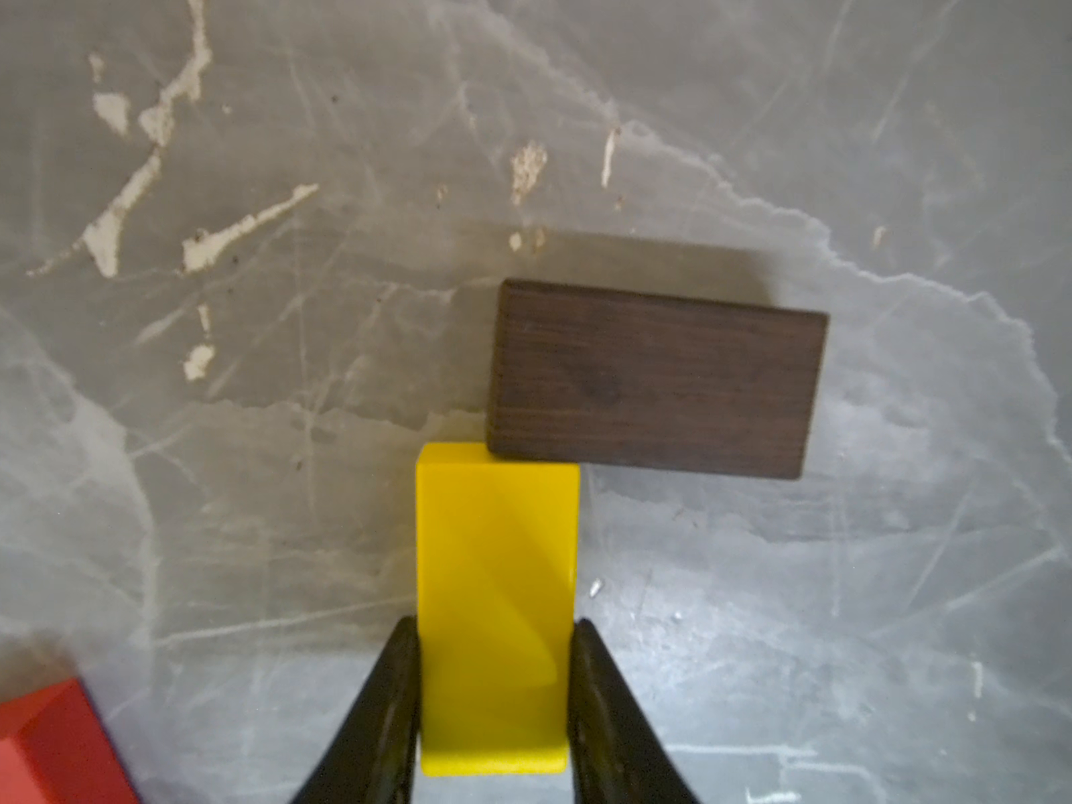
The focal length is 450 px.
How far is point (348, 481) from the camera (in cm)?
9.5
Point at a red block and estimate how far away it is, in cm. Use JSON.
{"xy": [6, 752], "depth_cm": 8.6}
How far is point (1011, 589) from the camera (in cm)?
10.5
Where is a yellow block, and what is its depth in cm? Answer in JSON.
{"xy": [494, 605], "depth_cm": 8.4}
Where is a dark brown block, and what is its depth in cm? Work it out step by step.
Location: (654, 379)
Opposite edges: (491, 367), (815, 400)
Size in the image = √((815 - 491)² + (400 - 367)²) = 326 px
Physical size ≈ 5.9 cm
Distance = focal length · physical size / size in the image = 450 · 5.9 / 326 = 8.1 cm
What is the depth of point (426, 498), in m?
0.081
